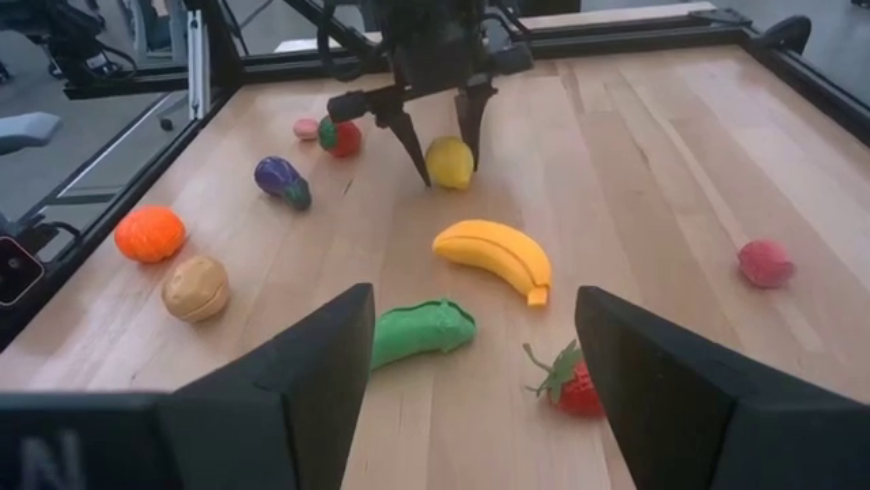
Input: Suppose the wrist-camera picture is spun 180 degrees. Of the banana or the strawberry at (568, 387), which ends up closer to the image's top?
Output: The strawberry.
Input: Someone ordered these by distance from the lens, farthest first: the yellow lemon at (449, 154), then the strawberry at (568, 387). Is that wrong or correct?
Output: Correct.
Input: With scissors working up from the picture's bottom, which of the yellow lemon or the strawberry at (568, 387) do they reach first?
Output: The strawberry.
Input: Would at least one of these be false in the camera view: 'the strawberry at (568, 387) is left of the gripper', 'the gripper is right of the strawberry at (568, 387)'?
Output: Yes.
